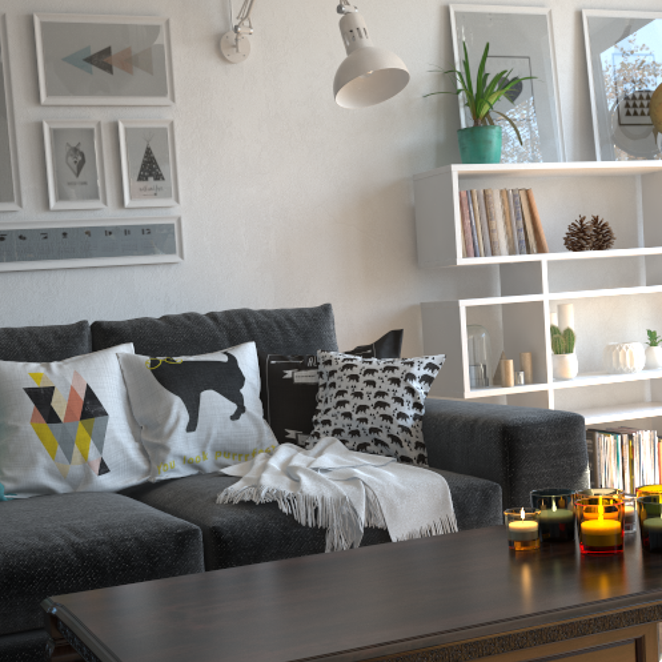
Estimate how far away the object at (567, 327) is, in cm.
389.1
